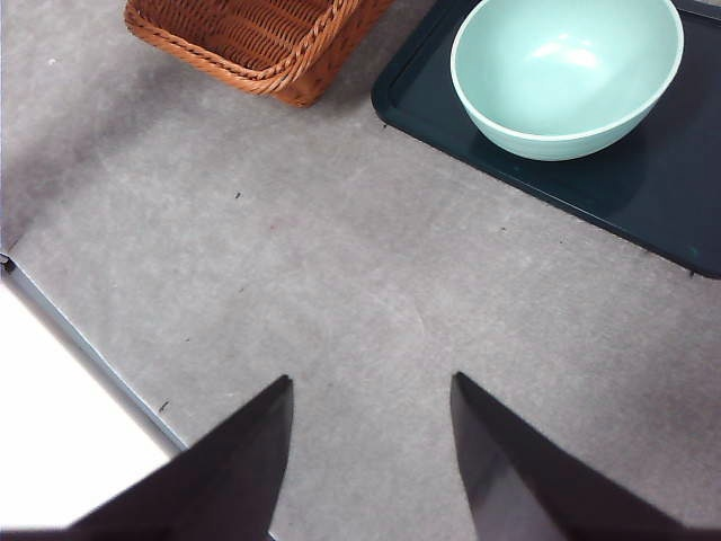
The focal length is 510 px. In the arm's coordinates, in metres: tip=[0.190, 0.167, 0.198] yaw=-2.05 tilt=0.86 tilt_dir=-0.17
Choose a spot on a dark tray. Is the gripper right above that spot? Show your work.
Dark tray: at (649, 188)
Where the gripper would land: (476, 456)
Gap right in the picture ≈ 0.111 m
Gap up in the picture ≈ 0.146 m
Picture right, in the arm's axes = (cos(yaw), sin(yaw)) = (cos(-2.05), sin(-2.05)) = (-0.461, -0.887)
Picture up, in the arm's axes = (-sin(yaw), cos(yaw)) = (0.887, -0.461)
Move = gap right × picture right + gap up × picture up = 0.111 × (-0.461, -0.887) + 0.146 × (0.887, -0.461) = (0.078, -0.166) m
Goal = tip + move = (0.190, 0.167) + (0.078, -0.166) = (0.268, 0.001) m
Length of the move = √(0.078² + (-0.166)²) = 0.183 m
Lined up (within 0.02 m)? 0.183 ≥ 0.02, so no
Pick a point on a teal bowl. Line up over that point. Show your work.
Teal bowl: at (557, 78)
Where the gripper would land: (476, 456)
Gap right in the picture ≈ 0.072 m
Gap up in the picture ≈ 0.234 m
Picture right, in the arm's axes = (cos(yaw), sin(yaw)) = (cos(-2.05), sin(-2.05)) = (-0.461, -0.887)
Picture up, in the arm's axes = (-sin(yaw), cos(yaw)) = (0.887, -0.461)
Move = gap right × picture right + gap up × picture up = 0.072 × (-0.461, -0.887) + 0.234 × (0.887, -0.461) = (0.174, -0.172) m
Goal = tip + move = (0.190, 0.167) + (0.174, -0.172) = (0.364, -0.005) m
Length of the move = √(0.174² + (-0.172)²) = 0.245 m
Already lined up (within 0.02 m)? 0.245 ≥ 0.02, so no
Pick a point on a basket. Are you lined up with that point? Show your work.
Basket: at (304, 55)
Where the gripper would land: (476, 456)
Gap right in the picture ≈ -0.081 m
Gap up in the picture ≈ 0.240 m
Picture right, in the arm's axes = (cos(yaw), sin(yaw)) = (cos(-2.05), sin(-2.05)) = (-0.461, -0.887)
Picture up, in the arm's axes = (-sin(yaw), cos(yaw)) = (0.887, -0.461)
Move = gap right × picture right + gap up × picture up = -0.081 × (-0.461, -0.887) + 0.240 × (0.887, -0.461) = (0.250, -0.039) m
Goal = tip + move = (0.190, 0.167) + (0.250, -0.039) = (0.440, 0.128) m
Length of the move = √(0.250² + (-0.039)²) = 0.253 m
Lined up (within 0.02 m)? 0.253 ≥ 0.02, so no
